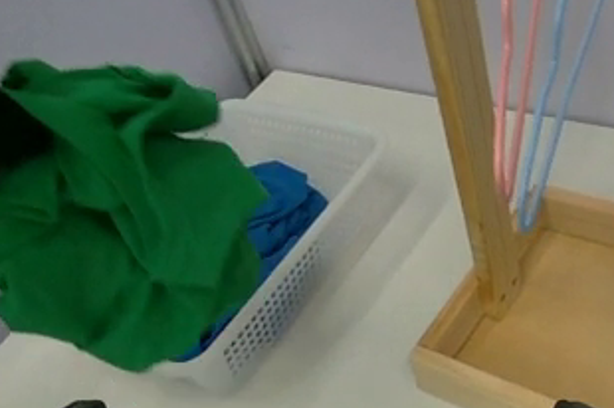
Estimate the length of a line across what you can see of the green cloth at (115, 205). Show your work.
Physical size: about 20.0 cm
Opposite edges: (104, 359), (126, 67)
Size in the image = sqrt((126 - 104)^2 + (359 - 67)^2) = 293 px
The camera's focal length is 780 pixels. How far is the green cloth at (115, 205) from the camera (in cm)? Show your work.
Depth = focal length * physical size / size in the image = 780 * 20.0 / 293 = 53.2 cm
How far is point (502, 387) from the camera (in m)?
0.64
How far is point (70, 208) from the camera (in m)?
0.51
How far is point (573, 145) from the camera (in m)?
0.87
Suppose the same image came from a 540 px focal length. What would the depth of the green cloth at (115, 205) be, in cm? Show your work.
Depth = focal length * physical size / size in the image = 540 * 20.0 / 293 = 36.9 cm
